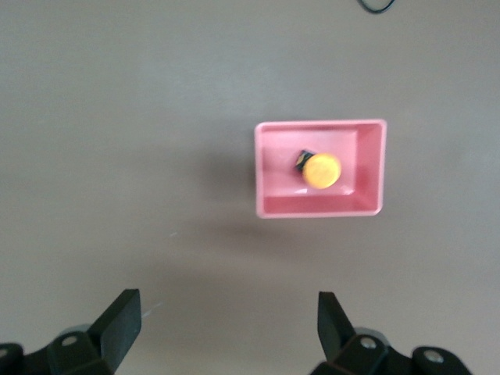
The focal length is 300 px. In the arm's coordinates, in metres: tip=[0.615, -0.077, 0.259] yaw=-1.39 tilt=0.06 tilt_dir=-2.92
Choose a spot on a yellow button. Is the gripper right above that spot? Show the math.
Yellow button: at (322, 169)
Going straight down, the gripper lands at: (241, 199)
Offset right in the picture ≈ 0.090 m
Offset up in the picture ≈ 0.050 m
Picture right, in the arm's axes = (cos(yaw), sin(yaw)) = (cos(-1.39), sin(-1.39)) = (0.180, -0.984)
Picture up, in the arm's axes = (-sin(yaw), cos(yaw)) = (0.984, 0.180)
Move = offset right · picture right + offset up · picture up = 0.090 · (0.180, -0.984) + 0.050 · (0.984, 0.180) = (0.065, -0.080) m
Goal = tip + move = (0.615, -0.077) + (0.065, -0.080) = (0.680, -0.157) m
Distance to move = √(0.065² + (-0.080)²) = 0.103 m
Lined up (within 0.02 m)? 0.103 ≥ 0.02, so no
